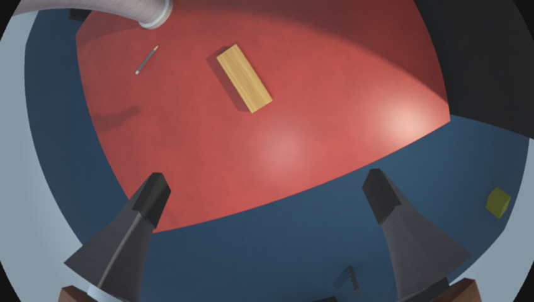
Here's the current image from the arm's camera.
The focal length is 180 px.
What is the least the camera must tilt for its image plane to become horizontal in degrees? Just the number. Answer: 18
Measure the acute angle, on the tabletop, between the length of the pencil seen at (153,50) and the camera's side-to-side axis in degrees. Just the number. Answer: 38
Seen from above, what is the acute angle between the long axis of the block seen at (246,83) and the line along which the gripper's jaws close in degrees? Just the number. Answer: 59
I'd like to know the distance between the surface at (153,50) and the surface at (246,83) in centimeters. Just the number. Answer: 23.2
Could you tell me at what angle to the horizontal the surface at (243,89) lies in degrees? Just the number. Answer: 0
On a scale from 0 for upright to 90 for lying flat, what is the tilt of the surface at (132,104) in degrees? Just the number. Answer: 90
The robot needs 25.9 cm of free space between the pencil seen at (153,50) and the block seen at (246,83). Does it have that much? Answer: No.
